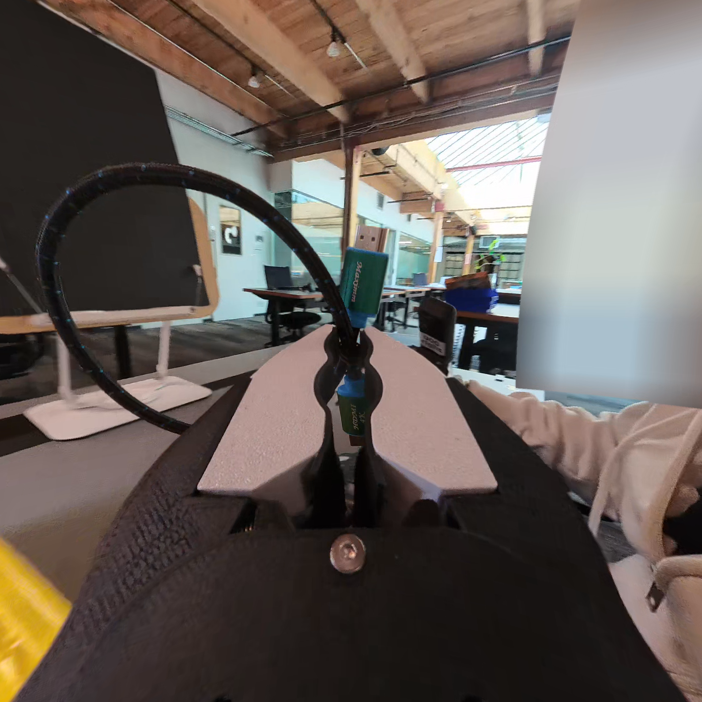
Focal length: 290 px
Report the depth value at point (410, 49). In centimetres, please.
323.5 cm.

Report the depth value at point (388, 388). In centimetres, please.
9.1 cm.

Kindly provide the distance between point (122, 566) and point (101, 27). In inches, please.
199.9 in.

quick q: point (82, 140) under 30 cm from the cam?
No.

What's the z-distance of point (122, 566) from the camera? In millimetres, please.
52 mm.

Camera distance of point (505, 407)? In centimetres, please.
40.3 cm.

